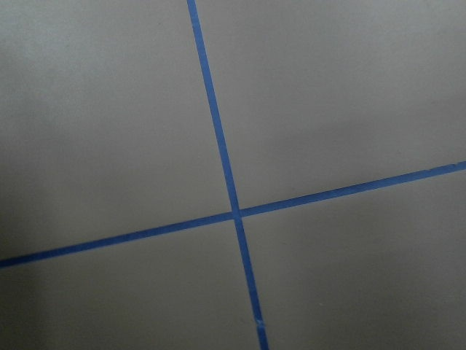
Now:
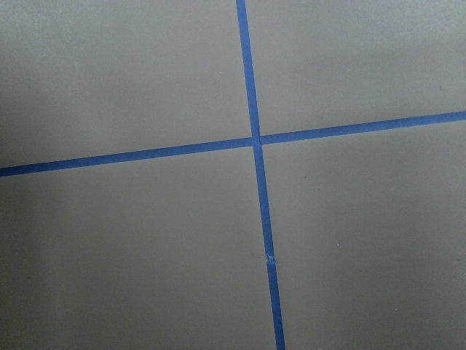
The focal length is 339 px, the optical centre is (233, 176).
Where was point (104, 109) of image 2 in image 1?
[97, 197]
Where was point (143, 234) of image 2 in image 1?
[139, 310]
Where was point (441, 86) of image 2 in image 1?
[398, 150]
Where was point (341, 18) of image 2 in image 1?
[300, 99]
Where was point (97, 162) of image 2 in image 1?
[93, 247]
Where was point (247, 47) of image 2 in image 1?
[220, 131]
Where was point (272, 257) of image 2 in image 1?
[261, 321]
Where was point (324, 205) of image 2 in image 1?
[304, 269]
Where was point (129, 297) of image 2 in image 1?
out of view
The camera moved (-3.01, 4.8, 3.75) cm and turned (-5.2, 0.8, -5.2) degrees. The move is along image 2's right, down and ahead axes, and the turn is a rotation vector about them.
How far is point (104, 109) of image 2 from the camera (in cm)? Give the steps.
In image 1: (97, 197)
Lens distortion: small
Without the rotation = (97, 197) rotated by (5.2, -0.8, 5.2) degrees = (92, 154)
Shift in y = 154 − 109 = 45 px
Pixels from centre = 154 − 176 = -22 px
Depth = (focal length × move down − pixels from centre × move ahead) ÷ shift = (339 × 4.8 − (-22) × 3.75) ÷ 45 = (1627.2 − (-82.5)) ÷ 45 = 1709.7 ÷ 45 = 38.0 cm
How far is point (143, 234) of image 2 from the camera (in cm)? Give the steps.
In image 1: (139, 310)
Lens distortion: small
Without the rotation = (139, 310) rotated by (5.2, -0.8, 5.2) degrees = (127, 267)
Shift in y = 267 − 234 = 33 px
Pixels from centre = 267 − 176 = 91 px
Depth = (focal length × move down − pixels from centre × move ahead) ÷ shift = (339 × 4.8 − 91 × 3.75) ÷ 33 = (1627.2 − 341.25) ÷ 33 = 1285.95 ÷ 33 = 39.0 cm
